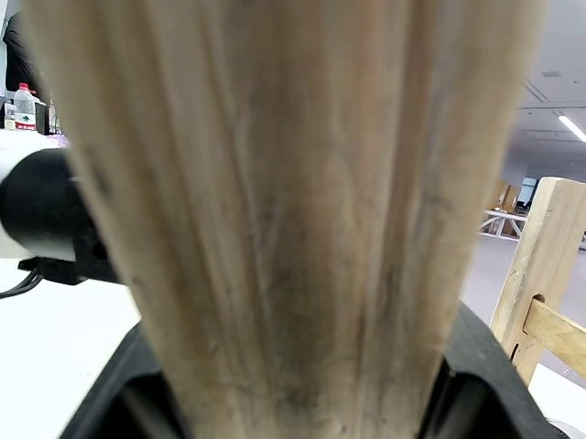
Q1. For this image, is point 182,352 less than 9 cm away from the camera?
A1. Yes

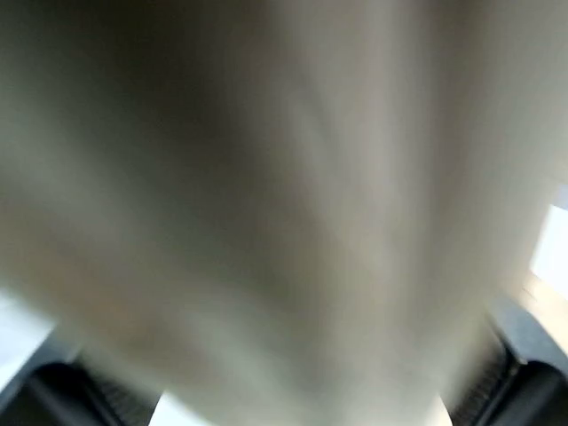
Q2. For this image, is point 59,149 less than 5.1 cm away from the camera?
A2. No

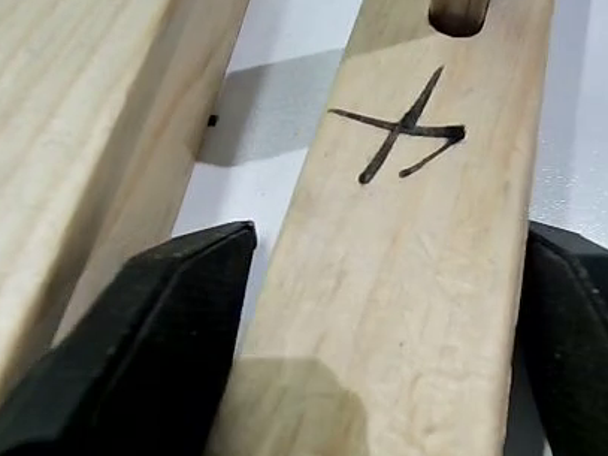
Q3. For this image, is point 495,346 less than 10 cm away from the camera?
A3. Yes

